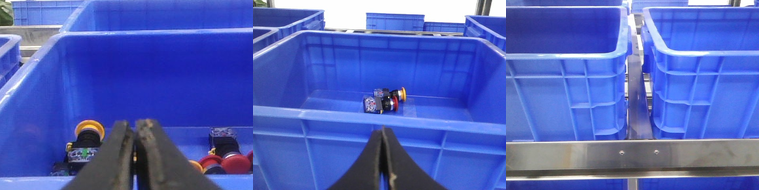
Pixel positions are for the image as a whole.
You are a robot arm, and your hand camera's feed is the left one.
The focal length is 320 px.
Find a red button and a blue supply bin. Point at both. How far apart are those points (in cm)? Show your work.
Red button: pixel (235, 162), depth: about 40.1 cm
Blue supply bin: pixel (10, 141), depth: about 27.8 cm
Gap in the image plane: about 23.9 cm
Depth gap = 40.1 - 27.8 = 12.3 cm
Straight-line distance = sqrt(gap in the image plane^2 + depth gap^2) = sqrt(23.9^2 + 12.3^2) = 26.9 cm
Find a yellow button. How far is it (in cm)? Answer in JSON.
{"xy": [88, 130], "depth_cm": 40.7}
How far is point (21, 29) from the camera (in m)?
1.134
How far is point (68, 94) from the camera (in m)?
0.482
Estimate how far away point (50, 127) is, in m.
0.399
